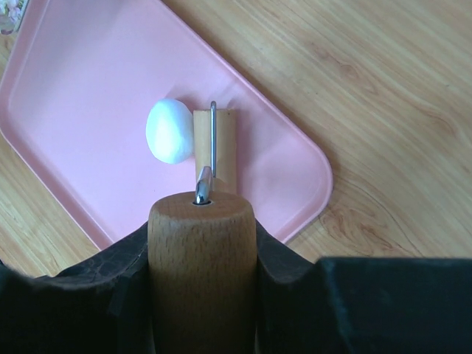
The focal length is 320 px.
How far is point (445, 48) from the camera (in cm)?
18.0
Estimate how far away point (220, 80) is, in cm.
23.9
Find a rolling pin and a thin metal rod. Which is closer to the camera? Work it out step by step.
Rolling pin: at (202, 220), depth ≈ 7.9 cm
Thin metal rod: at (212, 106), depth ≈ 21.7 cm
Depths: 7.9 < 21.7
Answer: rolling pin
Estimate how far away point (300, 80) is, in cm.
21.7
